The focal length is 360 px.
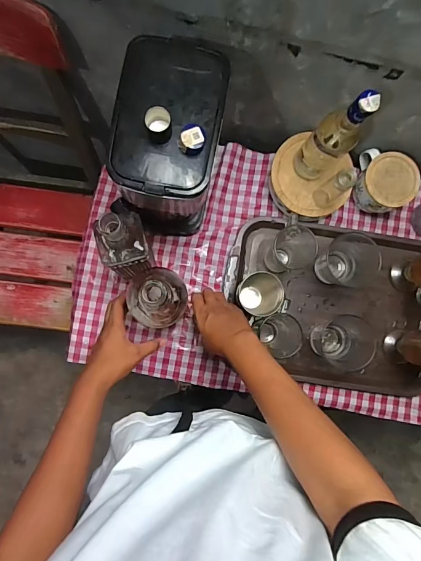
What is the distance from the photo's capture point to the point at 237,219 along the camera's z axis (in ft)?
2.315

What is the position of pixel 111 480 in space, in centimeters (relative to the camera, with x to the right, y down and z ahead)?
(-10.7, 21.6, 37.0)

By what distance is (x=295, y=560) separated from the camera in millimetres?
264

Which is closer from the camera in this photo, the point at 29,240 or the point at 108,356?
the point at 108,356

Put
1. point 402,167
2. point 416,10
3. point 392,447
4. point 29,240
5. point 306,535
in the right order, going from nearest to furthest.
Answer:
point 306,535 → point 416,10 → point 402,167 → point 29,240 → point 392,447

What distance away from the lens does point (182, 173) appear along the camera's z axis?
17.82 inches

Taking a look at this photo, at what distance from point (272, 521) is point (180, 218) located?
0.505m

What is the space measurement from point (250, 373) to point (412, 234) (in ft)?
1.598

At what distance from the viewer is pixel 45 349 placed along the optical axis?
1.328 m

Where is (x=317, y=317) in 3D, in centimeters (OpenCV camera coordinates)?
(20.8, 7.5, 70.1)

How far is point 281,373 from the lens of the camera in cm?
44.9

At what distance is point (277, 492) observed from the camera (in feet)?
1.189

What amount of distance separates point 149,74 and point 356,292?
0.522 metres

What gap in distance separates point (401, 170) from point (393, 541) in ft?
1.954

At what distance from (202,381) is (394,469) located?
1.149 metres

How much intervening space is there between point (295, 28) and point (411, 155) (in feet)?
1.119

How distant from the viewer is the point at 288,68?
551 mm

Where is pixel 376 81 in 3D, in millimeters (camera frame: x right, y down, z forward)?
(238, -286, 540)

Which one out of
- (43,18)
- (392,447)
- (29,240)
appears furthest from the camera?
(392,447)

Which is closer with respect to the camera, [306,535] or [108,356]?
[306,535]

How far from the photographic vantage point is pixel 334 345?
2.257 feet

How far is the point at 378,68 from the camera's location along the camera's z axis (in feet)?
1.709
